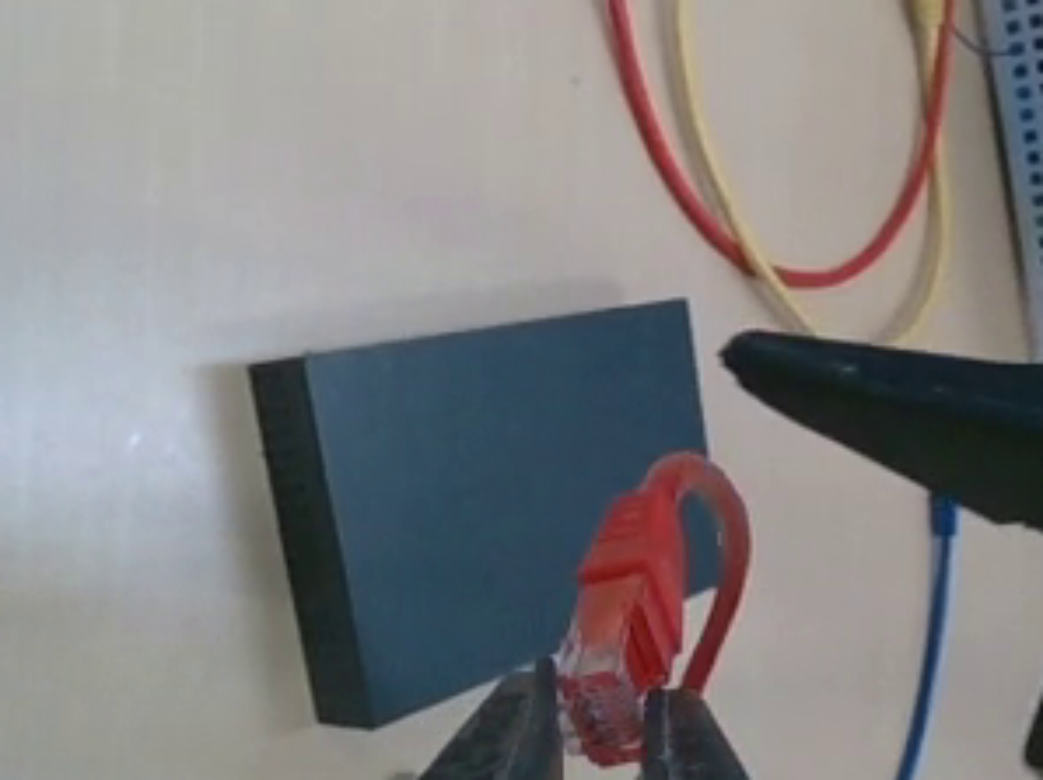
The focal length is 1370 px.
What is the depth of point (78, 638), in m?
0.320
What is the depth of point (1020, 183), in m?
0.680
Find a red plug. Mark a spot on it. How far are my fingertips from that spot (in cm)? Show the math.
Where the fingertips would meet: at (603, 701), depth ≈ 14.9 cm
Red plug: at (628, 620), depth ≈ 14.9 cm
Ahead = object depth − fingertip depth = 14.9 − 14.9 = 0.0 cm
Right of the fingertips ≈ 0.3 cm
Down from the fingertips ≈ -0.9 cm
Straight-line distance = √(ahead² + right² + down²) = √(0.0² + 0.3² + (-0.9)²) = 0.9 cm
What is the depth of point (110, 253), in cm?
32.6
